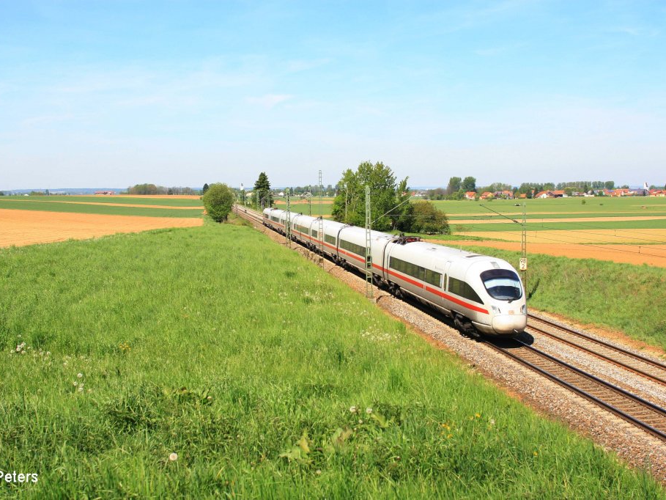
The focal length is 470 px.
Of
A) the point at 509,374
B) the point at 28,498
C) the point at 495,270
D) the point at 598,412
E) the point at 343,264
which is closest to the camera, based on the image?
the point at 28,498

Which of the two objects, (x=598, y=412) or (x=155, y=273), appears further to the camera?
(x=155, y=273)

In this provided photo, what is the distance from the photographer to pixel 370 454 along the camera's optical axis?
6692 mm

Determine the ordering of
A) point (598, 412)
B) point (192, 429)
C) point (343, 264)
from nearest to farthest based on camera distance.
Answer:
point (192, 429) < point (598, 412) < point (343, 264)

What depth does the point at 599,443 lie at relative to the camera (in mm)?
10231

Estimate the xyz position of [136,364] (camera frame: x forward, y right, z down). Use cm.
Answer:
(1135, -480, 278)

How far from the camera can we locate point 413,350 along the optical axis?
1410 cm

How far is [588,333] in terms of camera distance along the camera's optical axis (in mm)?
20926

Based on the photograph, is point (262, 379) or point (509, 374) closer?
point (262, 379)

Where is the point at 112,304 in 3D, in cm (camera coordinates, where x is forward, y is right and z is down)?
(1744, -830, 206)

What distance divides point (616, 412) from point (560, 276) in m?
17.6

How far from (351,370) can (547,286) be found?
20.8 metres

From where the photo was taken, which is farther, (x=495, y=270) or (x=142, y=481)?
(x=495, y=270)

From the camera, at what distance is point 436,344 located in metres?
17.6

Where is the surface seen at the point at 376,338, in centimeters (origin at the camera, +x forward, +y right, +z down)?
(1476, 135, 277)

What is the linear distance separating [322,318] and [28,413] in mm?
10701

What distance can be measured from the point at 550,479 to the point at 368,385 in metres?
4.36

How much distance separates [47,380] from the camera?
991 cm

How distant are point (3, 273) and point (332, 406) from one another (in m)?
22.0

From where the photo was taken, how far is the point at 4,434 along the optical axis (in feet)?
22.2

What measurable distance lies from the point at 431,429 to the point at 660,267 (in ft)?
78.4

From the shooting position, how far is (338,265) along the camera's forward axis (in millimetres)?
37648

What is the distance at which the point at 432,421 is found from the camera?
797 centimetres
